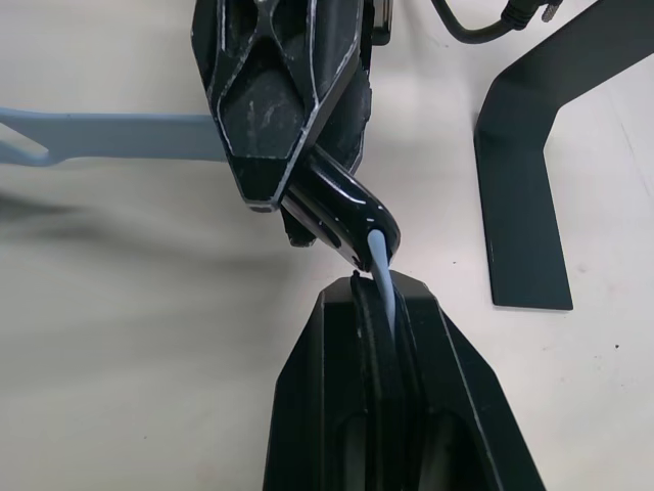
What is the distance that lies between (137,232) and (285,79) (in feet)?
0.28

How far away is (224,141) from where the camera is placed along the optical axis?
6.6 cm

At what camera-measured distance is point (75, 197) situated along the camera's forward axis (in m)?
0.12

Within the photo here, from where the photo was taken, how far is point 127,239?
0.13m

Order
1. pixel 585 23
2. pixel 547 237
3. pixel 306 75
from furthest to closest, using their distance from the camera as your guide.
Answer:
pixel 547 237
pixel 585 23
pixel 306 75

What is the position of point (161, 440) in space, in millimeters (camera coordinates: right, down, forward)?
(-47, 56, 115)

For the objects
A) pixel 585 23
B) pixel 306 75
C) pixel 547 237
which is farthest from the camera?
pixel 547 237

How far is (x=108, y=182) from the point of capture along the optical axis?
12.8 cm

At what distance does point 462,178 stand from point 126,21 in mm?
158

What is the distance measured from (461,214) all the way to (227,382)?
0.13m

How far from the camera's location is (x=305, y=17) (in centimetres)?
6.5

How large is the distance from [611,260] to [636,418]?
0.09m

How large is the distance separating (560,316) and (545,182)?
76 millimetres

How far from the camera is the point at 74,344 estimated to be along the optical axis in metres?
0.11

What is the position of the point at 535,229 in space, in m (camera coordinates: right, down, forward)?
(0.111, -0.008, 0.213)

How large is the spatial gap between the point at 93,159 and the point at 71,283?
0.131ft

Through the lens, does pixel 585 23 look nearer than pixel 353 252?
No

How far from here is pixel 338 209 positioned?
75mm

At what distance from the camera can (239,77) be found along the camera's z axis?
2.59 inches

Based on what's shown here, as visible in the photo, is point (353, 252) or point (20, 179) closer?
point (353, 252)

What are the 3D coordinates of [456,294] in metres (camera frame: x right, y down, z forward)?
(0.057, 0.022, 0.178)

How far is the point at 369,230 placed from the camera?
7.6 cm
